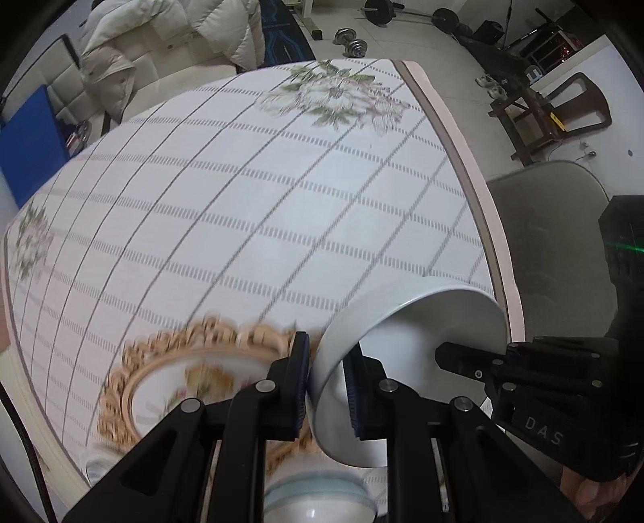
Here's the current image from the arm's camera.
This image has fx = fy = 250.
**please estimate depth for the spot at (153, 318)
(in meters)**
0.215 m

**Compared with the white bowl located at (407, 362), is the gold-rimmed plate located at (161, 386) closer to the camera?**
No

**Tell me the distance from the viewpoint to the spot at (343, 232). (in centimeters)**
24.9 cm

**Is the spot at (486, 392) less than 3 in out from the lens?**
No

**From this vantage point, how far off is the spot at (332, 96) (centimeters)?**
25.4 cm

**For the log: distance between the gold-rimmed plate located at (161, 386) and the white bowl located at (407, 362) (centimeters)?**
25.3 cm

